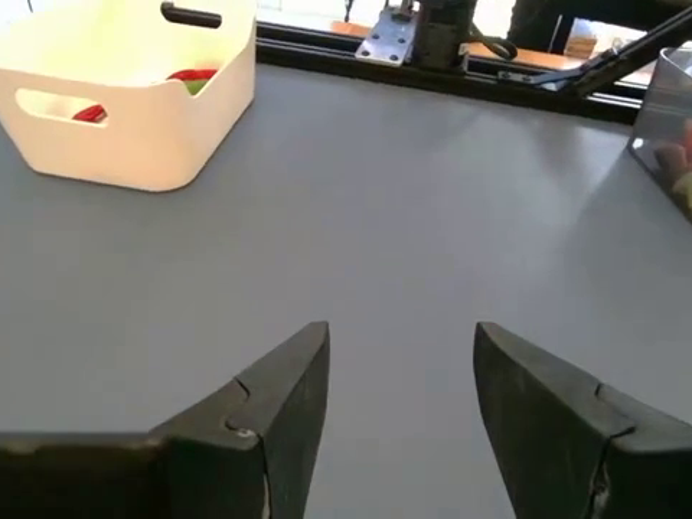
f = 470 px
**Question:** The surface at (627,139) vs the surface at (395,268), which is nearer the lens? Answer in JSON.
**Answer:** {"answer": "surface at (395,268)"}

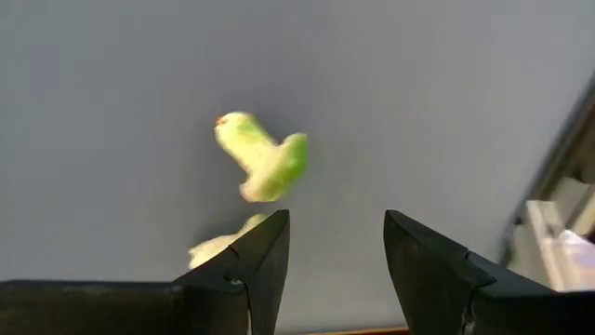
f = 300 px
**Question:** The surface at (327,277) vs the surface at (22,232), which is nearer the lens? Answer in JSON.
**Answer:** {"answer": "surface at (22,232)"}

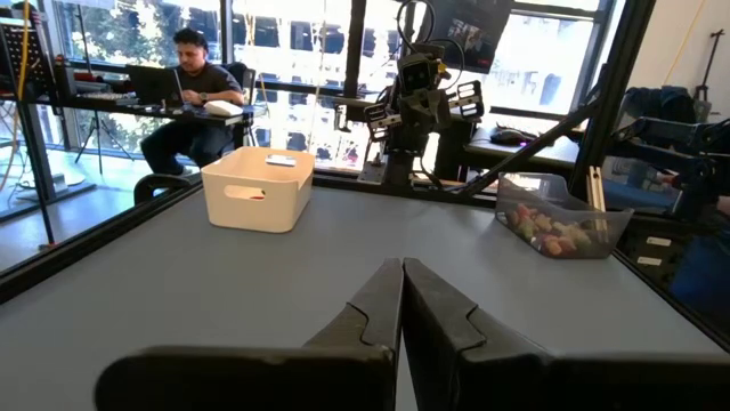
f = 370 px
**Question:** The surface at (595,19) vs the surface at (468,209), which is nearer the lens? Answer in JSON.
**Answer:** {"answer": "surface at (468,209)"}

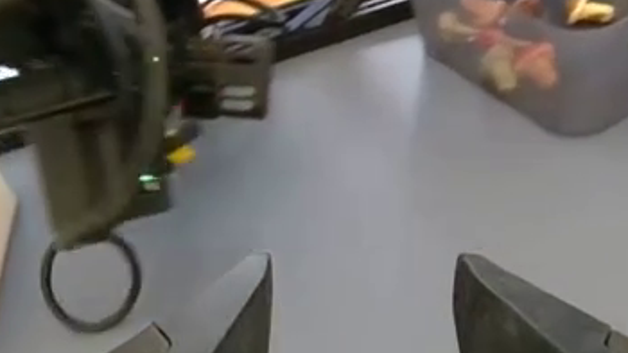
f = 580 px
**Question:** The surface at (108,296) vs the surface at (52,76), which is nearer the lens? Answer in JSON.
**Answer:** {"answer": "surface at (52,76)"}

